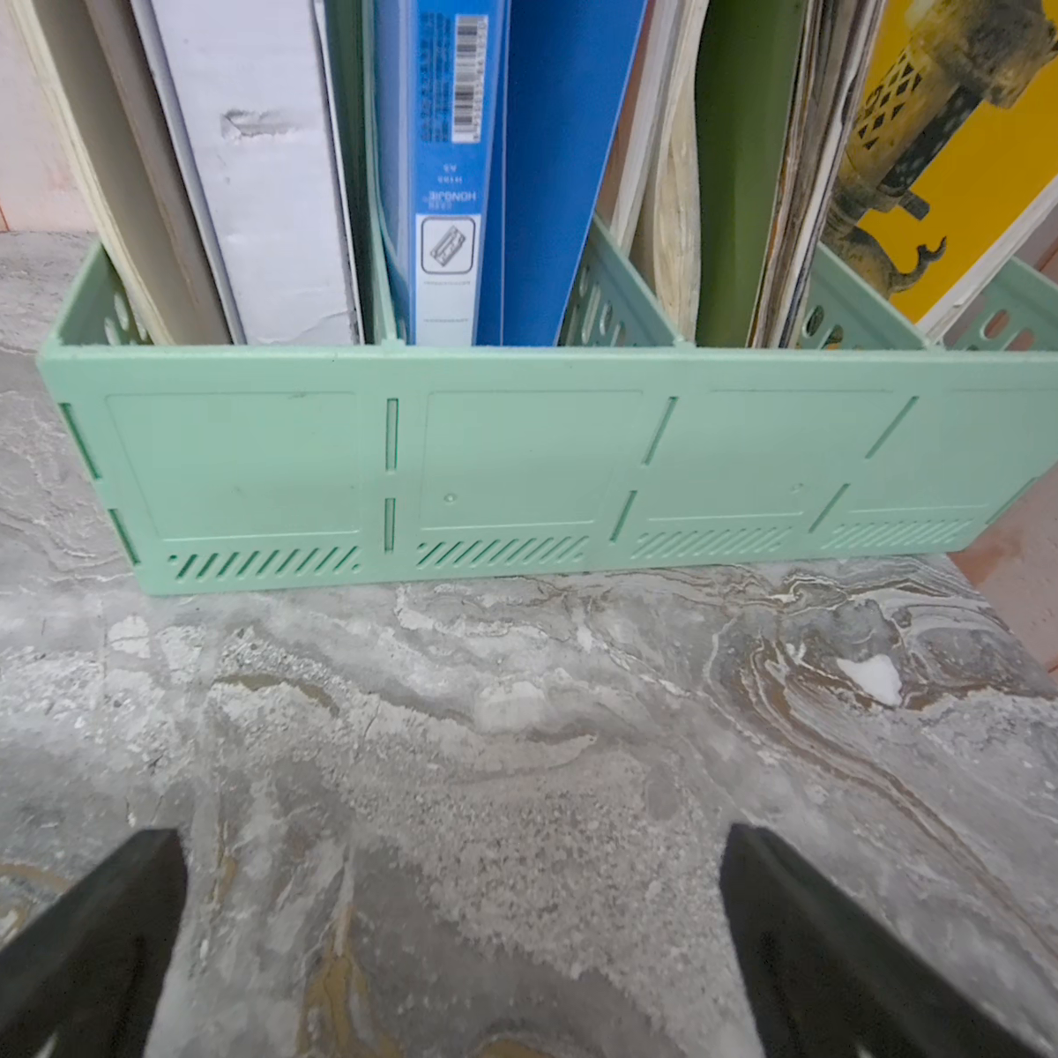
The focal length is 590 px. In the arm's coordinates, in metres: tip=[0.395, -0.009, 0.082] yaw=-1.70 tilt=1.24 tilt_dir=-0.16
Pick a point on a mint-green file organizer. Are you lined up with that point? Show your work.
Mint-green file organizer: pixel (388, 460)
Where the gripper would land if it went straight down: (438, 959)
Offset right in the image ≈ -0.021 m
Offset up in the image ≈ 0.102 m
Image right, in the arm's axes = (cos(yaw), sin(yaw)) = (cos(-1.70), sin(-1.70)) = (-0.129, -0.992)
Image up, in the arm's axes = (-sin(yaw), cos(yaw)) = (0.992, -0.129)
Move = offset right × image right + offset up × image up = -0.021 × (-0.129, -0.992) + 0.102 × (0.992, -0.129) = (0.104, 0.008) m
Target = tip + move = (0.395, -0.009) + (0.104, 0.008) = (0.499, -0.001) m
Length of the move = √(0.104² + 0.008²) = 0.104 m
Lined up (within 0.02 m)? 0.104 ≥ 0.02, so no
